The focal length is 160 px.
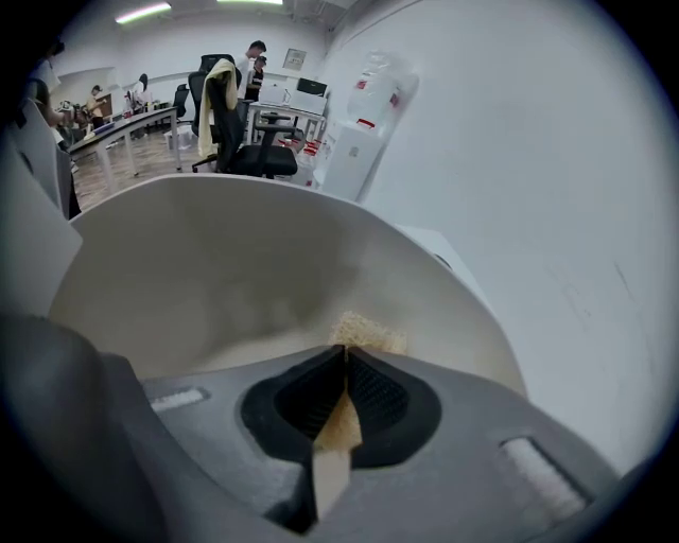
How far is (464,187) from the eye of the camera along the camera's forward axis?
502 mm

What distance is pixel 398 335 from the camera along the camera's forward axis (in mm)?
120

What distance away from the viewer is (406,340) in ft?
0.399

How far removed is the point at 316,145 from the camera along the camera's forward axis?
1.479 metres

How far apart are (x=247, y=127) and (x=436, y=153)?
2363mm

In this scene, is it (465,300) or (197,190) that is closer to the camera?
(197,190)

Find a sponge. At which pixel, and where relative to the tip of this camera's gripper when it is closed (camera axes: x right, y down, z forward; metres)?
(365,331), offset (0.027, -0.002, 0.014)

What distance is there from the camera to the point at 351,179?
1.065 metres

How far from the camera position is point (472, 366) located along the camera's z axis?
3.27 inches

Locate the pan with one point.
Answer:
[245,265]

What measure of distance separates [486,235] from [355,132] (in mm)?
889

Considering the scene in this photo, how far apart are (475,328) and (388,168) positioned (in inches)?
41.24

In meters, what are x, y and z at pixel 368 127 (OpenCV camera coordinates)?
(0.179, -0.877, 0.824)

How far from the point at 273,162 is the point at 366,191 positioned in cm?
74.2

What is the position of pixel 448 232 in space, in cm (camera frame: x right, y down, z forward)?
(44.4, -13.9, 58.4)

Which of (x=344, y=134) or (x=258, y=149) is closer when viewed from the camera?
(x=344, y=134)

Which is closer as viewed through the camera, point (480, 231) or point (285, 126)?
point (480, 231)

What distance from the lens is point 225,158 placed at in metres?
0.895

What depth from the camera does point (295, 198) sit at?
0.286ft
